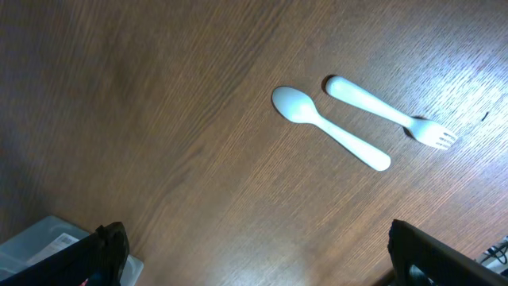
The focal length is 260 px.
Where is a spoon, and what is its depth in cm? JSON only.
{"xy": [294, 103], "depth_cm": 28.2}
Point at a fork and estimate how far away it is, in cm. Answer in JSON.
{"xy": [429, 132], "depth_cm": 27.7}
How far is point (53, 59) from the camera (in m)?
0.30
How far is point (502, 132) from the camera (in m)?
0.28
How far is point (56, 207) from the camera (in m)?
0.38
